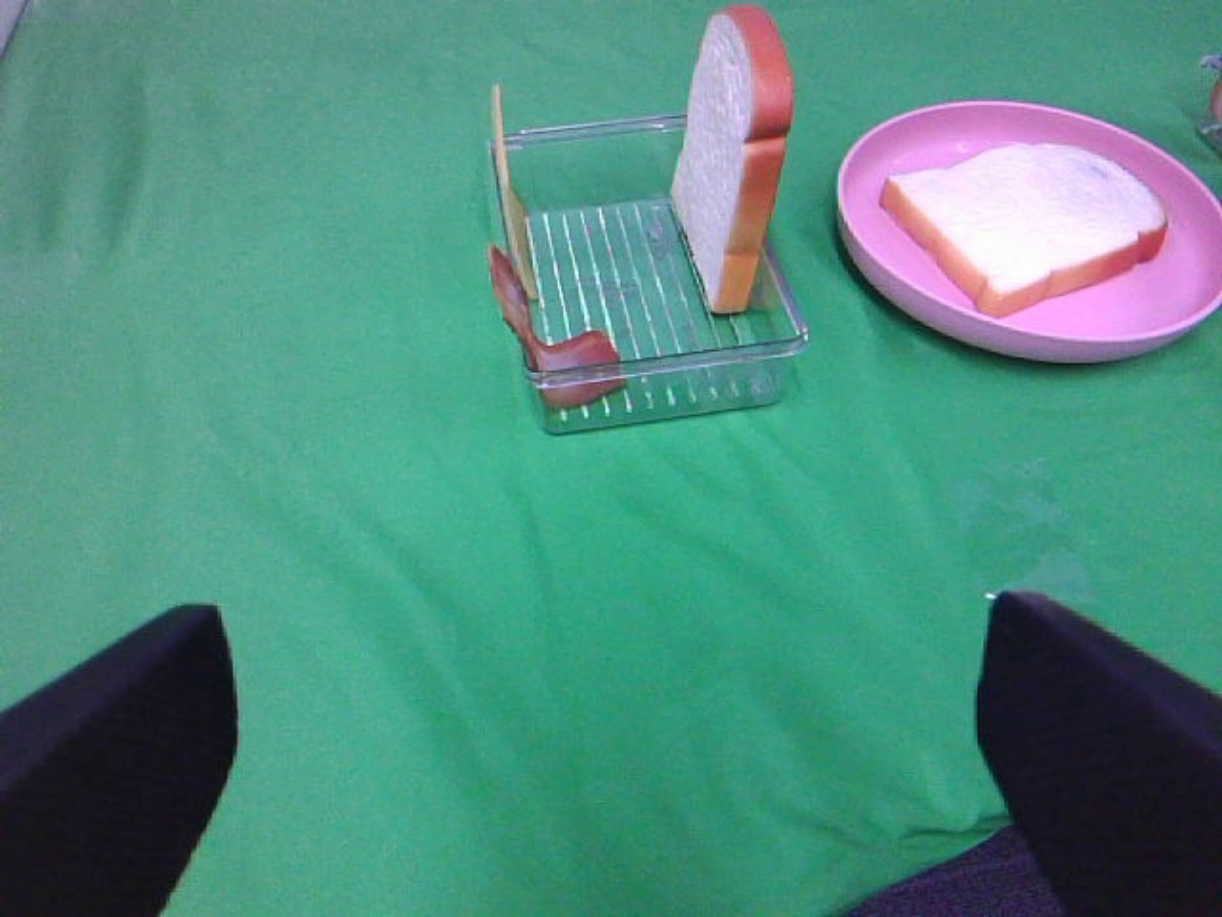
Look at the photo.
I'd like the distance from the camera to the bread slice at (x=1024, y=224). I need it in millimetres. 515 mm
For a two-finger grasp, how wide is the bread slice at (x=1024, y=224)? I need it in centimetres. 13.0 cm
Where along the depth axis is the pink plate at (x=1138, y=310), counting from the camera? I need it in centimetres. 50.8 cm
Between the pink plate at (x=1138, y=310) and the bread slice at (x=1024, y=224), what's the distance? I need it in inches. 3.0 in
